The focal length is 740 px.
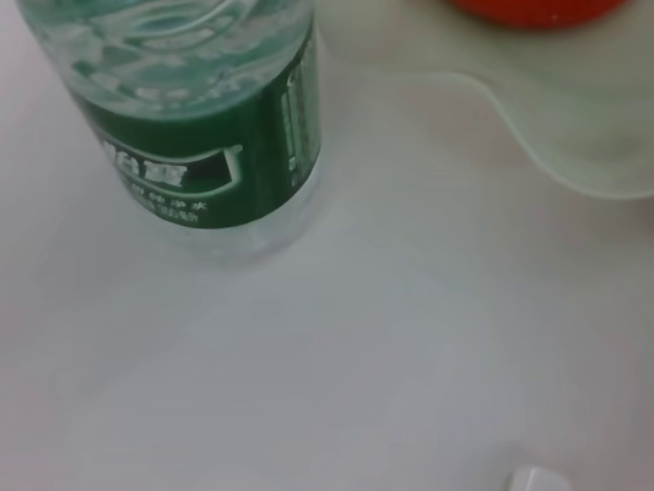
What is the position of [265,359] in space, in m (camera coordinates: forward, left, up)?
(0.213, 0.018, -0.033)

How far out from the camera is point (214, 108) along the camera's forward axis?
0.151m

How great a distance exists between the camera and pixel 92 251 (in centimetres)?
22.7

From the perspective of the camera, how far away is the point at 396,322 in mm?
216

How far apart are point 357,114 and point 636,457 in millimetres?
131

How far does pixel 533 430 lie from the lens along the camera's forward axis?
203 millimetres

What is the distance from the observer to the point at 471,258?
0.224 m

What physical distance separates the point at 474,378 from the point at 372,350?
30 millimetres

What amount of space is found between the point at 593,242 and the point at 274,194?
99 mm

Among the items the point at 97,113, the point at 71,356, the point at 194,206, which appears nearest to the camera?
the point at 97,113

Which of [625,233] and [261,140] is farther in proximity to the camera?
[625,233]

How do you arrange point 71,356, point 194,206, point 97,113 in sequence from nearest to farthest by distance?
point 97,113 < point 194,206 < point 71,356

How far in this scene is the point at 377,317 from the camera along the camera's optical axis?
21.7 centimetres

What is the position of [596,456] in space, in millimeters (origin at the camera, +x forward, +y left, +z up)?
(201, -72, -56)

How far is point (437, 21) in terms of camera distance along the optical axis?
0.831ft

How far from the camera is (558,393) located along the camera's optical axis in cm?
20.7

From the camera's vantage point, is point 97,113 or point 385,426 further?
point 385,426

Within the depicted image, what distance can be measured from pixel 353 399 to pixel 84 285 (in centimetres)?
8.8

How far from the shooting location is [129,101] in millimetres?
147

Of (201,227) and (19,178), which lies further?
(19,178)

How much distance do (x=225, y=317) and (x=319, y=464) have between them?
50 millimetres

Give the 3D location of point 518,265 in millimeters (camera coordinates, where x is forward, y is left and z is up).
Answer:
(223, -57, -6)

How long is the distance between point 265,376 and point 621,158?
0.129 m
